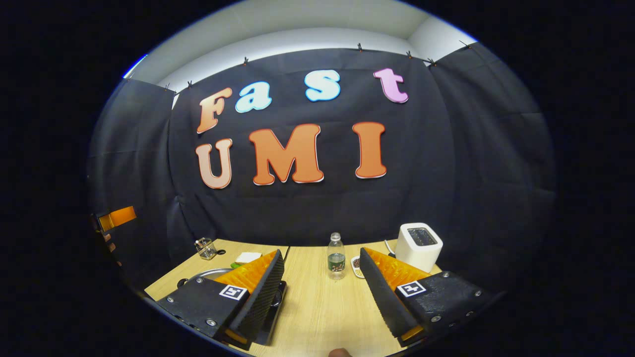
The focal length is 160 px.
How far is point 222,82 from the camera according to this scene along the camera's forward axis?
727 mm

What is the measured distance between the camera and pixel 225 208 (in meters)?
0.854

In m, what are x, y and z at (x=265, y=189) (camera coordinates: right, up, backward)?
(-0.280, -0.041, -0.809)

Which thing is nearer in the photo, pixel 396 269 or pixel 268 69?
pixel 396 269

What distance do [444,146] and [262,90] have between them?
1.113m

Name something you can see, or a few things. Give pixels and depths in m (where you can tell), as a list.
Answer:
- water bottle (336, 258)
- cooktop (277, 300)
- white toaster (419, 244): 0.410 m
- wooden table (322, 307)
- wire utensil holder (204, 248)

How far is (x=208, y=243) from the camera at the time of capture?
613mm

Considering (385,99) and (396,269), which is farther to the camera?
(385,99)

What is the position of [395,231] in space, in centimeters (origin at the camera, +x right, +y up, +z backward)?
(45.3, -33.1, -82.0)

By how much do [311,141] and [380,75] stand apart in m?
0.625

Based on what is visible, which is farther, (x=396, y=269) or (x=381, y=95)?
(x=381, y=95)

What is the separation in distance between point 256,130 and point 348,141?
49.0cm

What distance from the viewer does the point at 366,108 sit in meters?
0.723

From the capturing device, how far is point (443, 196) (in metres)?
0.729

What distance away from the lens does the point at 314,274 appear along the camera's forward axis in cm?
53.9

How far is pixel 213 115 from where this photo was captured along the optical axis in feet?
2.508

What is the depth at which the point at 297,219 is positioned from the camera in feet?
2.747

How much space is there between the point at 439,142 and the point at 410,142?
0.205 meters
